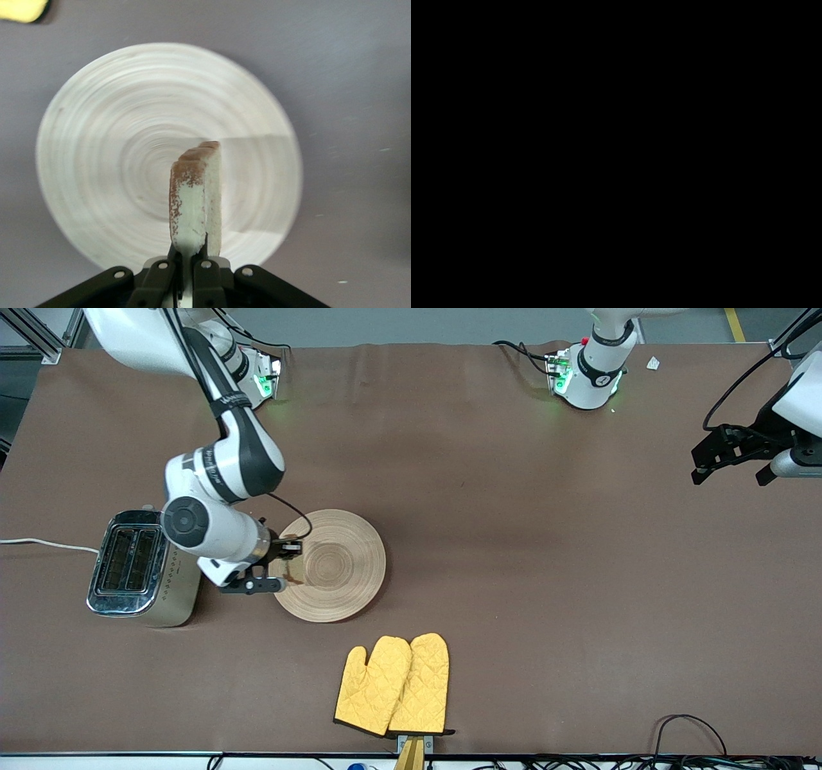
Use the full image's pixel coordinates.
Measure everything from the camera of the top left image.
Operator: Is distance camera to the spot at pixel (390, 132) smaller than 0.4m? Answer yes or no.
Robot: Yes.
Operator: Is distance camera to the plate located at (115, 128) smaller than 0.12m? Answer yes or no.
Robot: No.
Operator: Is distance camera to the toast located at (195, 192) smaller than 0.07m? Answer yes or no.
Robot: No.
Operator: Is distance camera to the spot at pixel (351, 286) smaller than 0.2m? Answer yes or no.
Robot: No.
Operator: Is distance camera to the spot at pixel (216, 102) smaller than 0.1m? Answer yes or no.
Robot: No.
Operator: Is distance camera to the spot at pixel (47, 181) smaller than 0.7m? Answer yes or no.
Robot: Yes.
